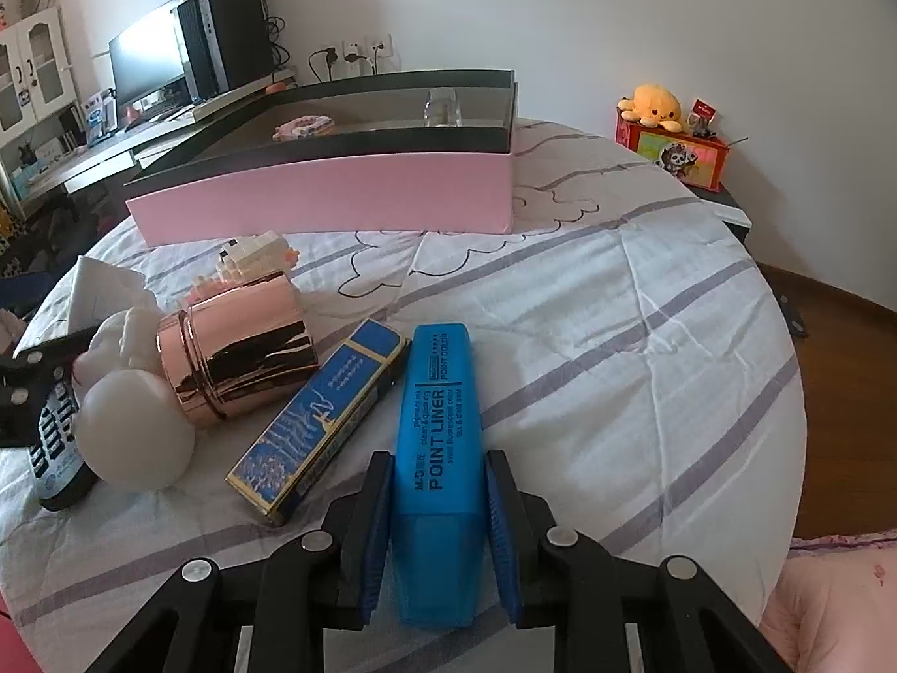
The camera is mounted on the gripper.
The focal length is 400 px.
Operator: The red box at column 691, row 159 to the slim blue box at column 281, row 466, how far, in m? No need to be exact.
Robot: 1.23 m
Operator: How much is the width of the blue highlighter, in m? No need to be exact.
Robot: 0.02 m
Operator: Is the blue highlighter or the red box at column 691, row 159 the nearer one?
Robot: the blue highlighter
